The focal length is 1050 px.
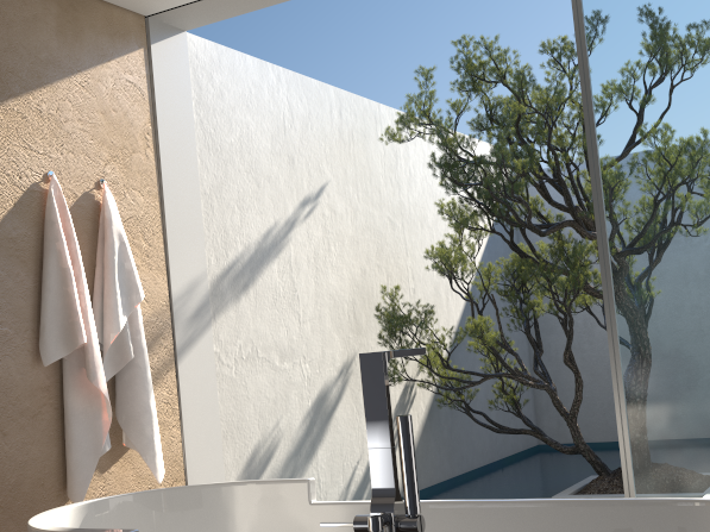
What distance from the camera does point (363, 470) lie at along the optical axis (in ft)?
23.8

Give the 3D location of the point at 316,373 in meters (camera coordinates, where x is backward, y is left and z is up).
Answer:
(-6.85, 0.25, -0.70)

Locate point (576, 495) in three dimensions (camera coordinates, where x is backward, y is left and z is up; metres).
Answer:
(-7.16, -1.49, -1.56)

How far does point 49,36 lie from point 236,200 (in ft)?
5.36

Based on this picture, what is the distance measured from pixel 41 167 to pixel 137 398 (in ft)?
3.88

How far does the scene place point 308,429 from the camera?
6.67 metres

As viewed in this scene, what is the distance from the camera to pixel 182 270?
5.68 meters

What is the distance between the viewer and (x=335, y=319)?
7.17 m

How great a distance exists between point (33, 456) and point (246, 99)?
9.21ft

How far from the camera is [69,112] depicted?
5040mm

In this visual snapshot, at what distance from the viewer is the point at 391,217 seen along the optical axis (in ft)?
26.8

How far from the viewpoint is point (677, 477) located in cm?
436

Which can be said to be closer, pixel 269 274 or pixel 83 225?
pixel 83 225

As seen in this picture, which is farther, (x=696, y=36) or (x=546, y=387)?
(x=546, y=387)

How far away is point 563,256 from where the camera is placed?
7.10m

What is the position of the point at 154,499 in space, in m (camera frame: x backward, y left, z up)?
(-3.30, 0.64, -0.74)

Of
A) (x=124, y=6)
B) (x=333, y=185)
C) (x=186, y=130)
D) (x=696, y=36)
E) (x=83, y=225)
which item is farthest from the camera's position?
(x=333, y=185)

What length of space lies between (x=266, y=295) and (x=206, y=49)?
4.95 feet

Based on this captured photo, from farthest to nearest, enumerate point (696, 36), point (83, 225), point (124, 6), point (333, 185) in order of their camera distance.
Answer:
point (333, 185) > point (124, 6) > point (83, 225) > point (696, 36)

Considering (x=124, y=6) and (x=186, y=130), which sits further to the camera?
(x=186, y=130)

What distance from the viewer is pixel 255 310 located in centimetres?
629

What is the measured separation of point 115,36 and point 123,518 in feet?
9.86

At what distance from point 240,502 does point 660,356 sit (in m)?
1.99
